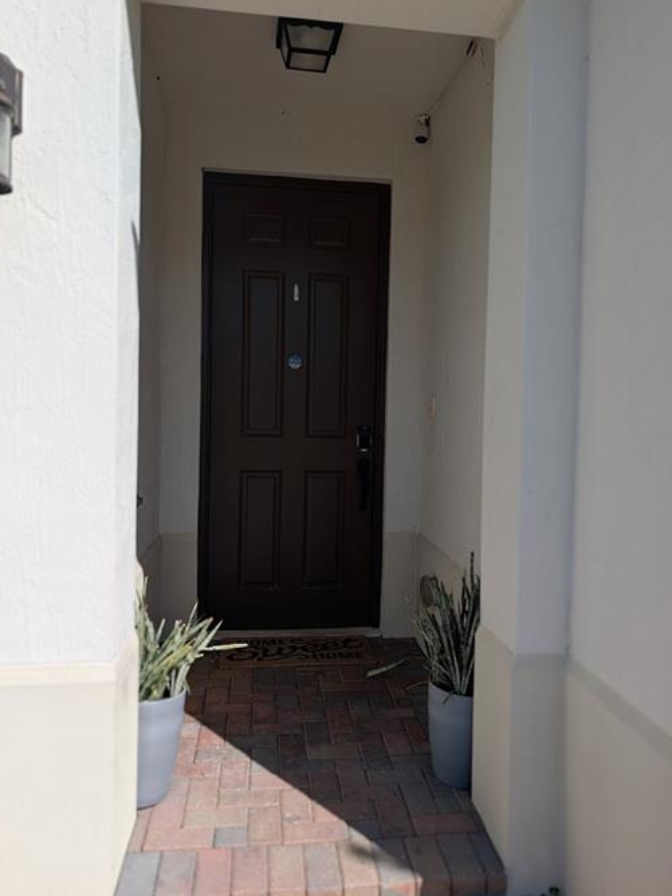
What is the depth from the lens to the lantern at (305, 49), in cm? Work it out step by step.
Opposite edges: (274, 42), (339, 42)
Real span across the line of sight ≈ 28.0 cm
Span in the image = 339 - 274 = 65 px
Focal length ≈ 720 px
Depth = focal length × real span / span in the image = 720 × 28.0 / 65 = 310.2 cm
